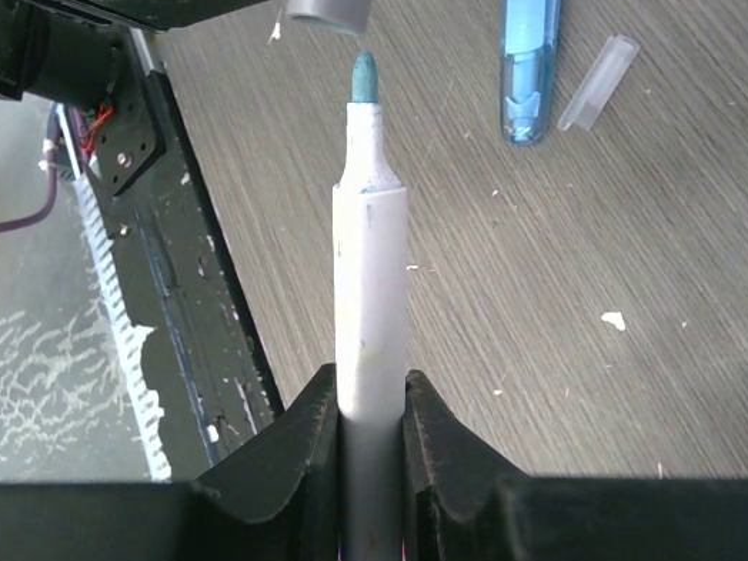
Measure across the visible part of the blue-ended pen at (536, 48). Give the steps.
True size ≈ 2.4 cm
Endpoints: (502, 47), (556, 50)
Size in the image = √((556 - 502)² + (50 - 47)²) = 54 px
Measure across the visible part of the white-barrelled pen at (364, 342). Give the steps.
True size ≈ 1.2 cm
Endpoints: (336, 342), (406, 342)
Size in the image = 406 - 336 = 70 px
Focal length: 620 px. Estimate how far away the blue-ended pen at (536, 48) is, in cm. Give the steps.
Distance = focal length · true size / size in the image = 620 · 2.4 / 54 = 27.6 cm
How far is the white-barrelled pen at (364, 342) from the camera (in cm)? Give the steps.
Distance = focal length · true size / size in the image = 620 · 1.2 / 70 = 10.6 cm
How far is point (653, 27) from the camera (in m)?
0.258
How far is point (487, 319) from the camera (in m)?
0.294
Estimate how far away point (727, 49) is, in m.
0.241
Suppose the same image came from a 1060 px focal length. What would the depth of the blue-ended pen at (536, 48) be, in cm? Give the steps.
Distance = focal length · true size / size in the image = 1060 · 2.4 / 54 = 47.1 cm
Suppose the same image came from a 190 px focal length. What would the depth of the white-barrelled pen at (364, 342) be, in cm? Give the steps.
Distance = focal length · true size / size in the image = 190 · 1.2 / 70 = 3.3 cm
